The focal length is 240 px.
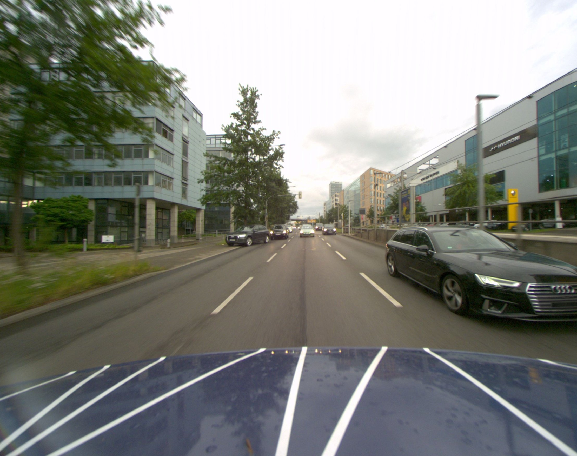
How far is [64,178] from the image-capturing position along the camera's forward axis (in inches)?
266

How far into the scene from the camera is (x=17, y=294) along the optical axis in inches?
197

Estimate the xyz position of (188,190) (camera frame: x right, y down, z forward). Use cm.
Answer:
(-1535, -576, 3821)

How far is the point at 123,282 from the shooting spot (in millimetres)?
6977

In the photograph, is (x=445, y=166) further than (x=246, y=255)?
Yes

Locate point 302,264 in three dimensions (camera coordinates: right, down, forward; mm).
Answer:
(649, 1559, 10079)

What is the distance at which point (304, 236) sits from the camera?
27035mm

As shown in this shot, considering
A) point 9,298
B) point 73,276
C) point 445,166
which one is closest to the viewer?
point 9,298

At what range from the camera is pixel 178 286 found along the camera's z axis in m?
7.08

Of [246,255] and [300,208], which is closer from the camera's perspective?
[246,255]

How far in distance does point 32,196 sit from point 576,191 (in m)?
70.1

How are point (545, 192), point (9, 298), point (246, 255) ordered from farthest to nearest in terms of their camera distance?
point (545, 192) > point (246, 255) > point (9, 298)

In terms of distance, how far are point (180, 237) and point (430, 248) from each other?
148 feet

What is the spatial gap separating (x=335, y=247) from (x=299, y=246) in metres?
2.66

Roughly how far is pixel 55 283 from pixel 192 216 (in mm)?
45262

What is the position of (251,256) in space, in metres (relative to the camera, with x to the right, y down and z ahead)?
(-1.97, 1.58, 13.13)

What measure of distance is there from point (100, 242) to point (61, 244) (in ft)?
11.7

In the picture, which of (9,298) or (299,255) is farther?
(299,255)

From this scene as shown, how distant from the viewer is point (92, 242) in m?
31.5

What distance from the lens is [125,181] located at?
36.8 meters

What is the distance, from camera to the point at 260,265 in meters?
10.2

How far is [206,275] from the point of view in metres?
8.41

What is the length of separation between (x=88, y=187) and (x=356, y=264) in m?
35.7
